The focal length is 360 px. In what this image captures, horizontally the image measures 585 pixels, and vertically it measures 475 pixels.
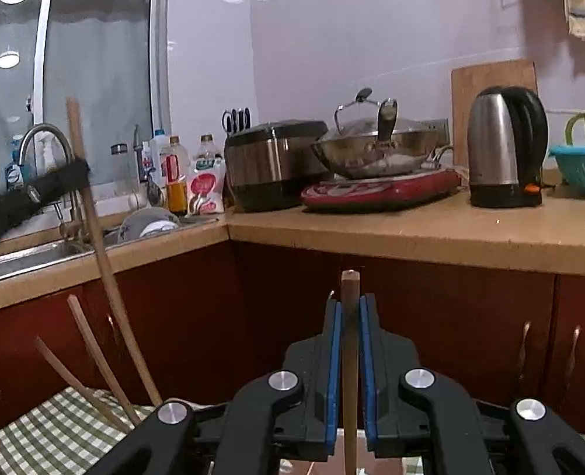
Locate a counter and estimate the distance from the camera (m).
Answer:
(522,230), 0.416 m

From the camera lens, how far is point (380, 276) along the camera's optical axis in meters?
0.571

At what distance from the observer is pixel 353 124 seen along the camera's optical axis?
0.740 meters

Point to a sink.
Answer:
(31,257)

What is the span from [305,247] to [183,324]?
369mm

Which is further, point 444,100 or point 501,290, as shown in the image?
point 444,100

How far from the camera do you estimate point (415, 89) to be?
1005 mm

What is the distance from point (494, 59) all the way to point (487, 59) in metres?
0.022

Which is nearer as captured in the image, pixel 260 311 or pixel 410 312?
pixel 410 312

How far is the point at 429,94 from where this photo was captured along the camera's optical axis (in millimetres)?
974

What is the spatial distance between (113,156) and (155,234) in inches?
27.65

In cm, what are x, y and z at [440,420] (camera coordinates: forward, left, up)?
(6.1, -2.8, -3.7)

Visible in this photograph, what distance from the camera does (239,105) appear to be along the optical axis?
1536 mm

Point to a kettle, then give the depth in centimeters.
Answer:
(507, 146), 54.2 centimeters

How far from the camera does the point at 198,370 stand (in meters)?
0.832

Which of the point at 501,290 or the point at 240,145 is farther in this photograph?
the point at 240,145

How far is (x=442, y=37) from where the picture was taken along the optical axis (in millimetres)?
888

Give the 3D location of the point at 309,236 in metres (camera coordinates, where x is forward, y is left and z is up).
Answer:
(0.662, -0.032, 0.002)

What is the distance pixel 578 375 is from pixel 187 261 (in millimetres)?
796

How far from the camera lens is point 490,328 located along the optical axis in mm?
443
